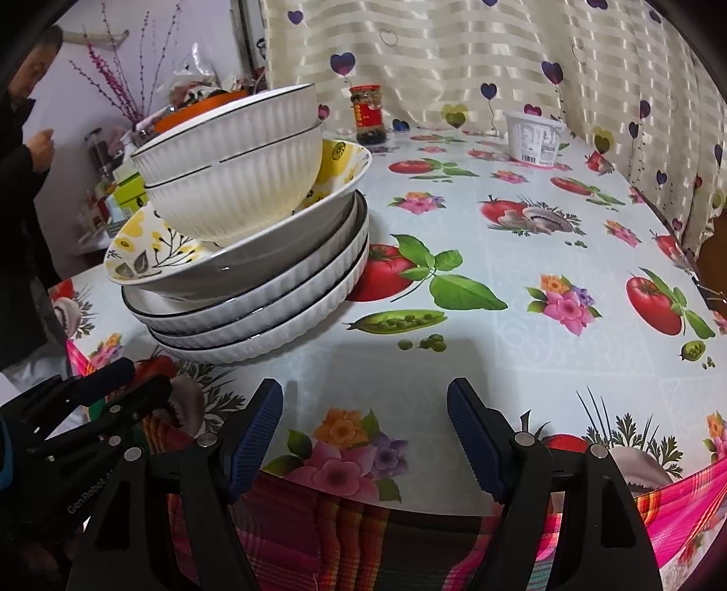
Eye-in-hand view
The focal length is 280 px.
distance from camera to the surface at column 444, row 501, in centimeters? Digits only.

9.0

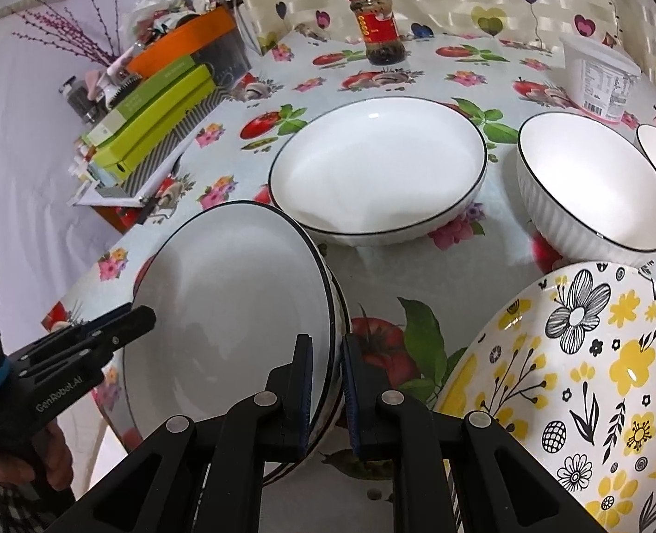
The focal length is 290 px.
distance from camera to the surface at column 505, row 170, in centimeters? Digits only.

19.3

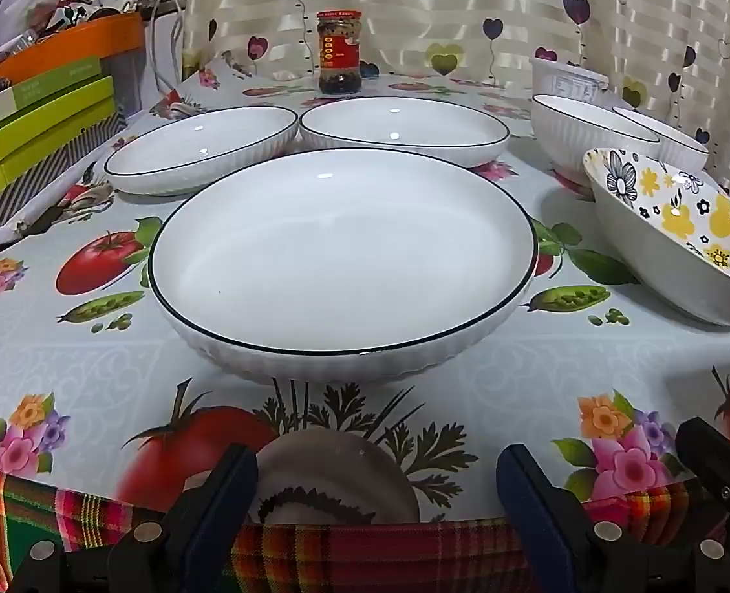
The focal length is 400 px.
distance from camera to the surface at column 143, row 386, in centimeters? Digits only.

14.3

